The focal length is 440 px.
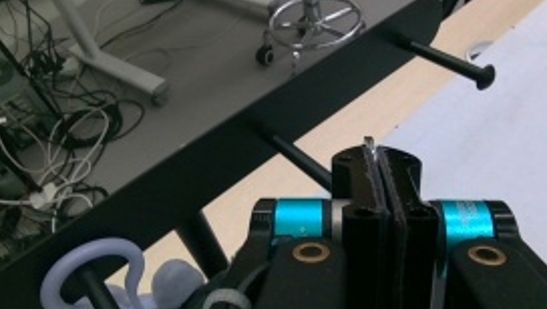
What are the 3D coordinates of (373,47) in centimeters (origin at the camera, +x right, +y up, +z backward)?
(3.7, 4.0, -15.9)

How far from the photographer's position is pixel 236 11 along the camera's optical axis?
6.204 feet

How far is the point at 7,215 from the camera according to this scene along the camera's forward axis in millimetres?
1271

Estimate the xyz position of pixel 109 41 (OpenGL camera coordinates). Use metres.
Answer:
(-0.663, 0.466, -1.898)

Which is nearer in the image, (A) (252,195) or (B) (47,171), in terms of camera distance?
(A) (252,195)

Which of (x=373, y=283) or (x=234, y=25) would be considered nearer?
(x=373, y=283)

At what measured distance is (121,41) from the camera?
1.882 meters

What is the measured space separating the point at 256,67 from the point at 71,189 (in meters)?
0.715

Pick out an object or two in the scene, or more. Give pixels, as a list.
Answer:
- thin metal ring (369, 143)

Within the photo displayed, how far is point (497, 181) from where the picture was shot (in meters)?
0.327

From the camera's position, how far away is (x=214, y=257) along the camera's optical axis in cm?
16.7

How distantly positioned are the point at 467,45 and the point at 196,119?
1093 mm

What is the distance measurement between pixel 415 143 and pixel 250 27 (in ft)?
4.968

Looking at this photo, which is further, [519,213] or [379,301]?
[519,213]

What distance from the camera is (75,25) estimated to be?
158.5cm

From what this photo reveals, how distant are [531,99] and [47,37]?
1.923m

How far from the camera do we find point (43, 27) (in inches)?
81.45

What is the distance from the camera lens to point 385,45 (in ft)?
0.532
